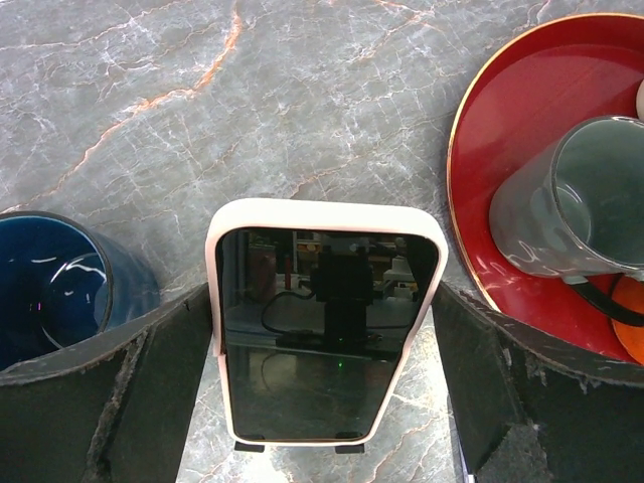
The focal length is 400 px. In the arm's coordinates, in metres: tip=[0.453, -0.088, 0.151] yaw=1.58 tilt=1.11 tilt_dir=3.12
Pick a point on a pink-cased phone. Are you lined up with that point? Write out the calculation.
Pink-cased phone: at (327, 322)
Spot straight below the gripper: (323, 292)
Gap right in the picture ≈ 0.002 m
Gap up in the picture ≈ -0.011 m
Picture right, in the arm's axes = (cos(yaw), sin(yaw)) = (cos(1.58), sin(1.58)) = (-0.009, 1.000)
Picture up, in the arm's axes = (-sin(yaw), cos(yaw)) = (-1.000, -0.009)
Move = gap right × picture right + gap up × picture up = 0.002 × (-0.009, 1.000) + (-0.011) × (-1.000, -0.009) = (0.011, 0.002) m
Goal = tip + move = (0.453, -0.088) + (0.011, 0.002) = (0.464, -0.086) m
Distance to move = √(0.011² + 0.002²) = 0.011 m
Lined up (within 0.02 m)? 0.011 < 0.02, so yes
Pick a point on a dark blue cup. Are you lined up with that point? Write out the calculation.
Dark blue cup: at (50, 292)
Spot straight below the gripper: (323, 292)
Gap right in the picture ≈ -0.176 m
Gap up in the picture ≈ 0.013 m
Picture right, in the arm's axes = (cos(yaw), sin(yaw)) = (cos(1.58), sin(1.58)) = (-0.009, 1.000)
Picture up, in the arm's axes = (-sin(yaw), cos(yaw)) = (-1.000, -0.009)
Move = gap right × picture right + gap up × picture up = -0.176 × (-0.009, 1.000) + 0.013 × (-1.000, -0.009) = (-0.011, -0.176) m
Goal = tip + move = (0.453, -0.088) + (-0.011, -0.176) = (0.442, -0.264) m
Distance to move = √((-0.011)² + (-0.176)²) = 0.176 m
Lined up (within 0.02 m)? 0.176 ≥ 0.02, so no
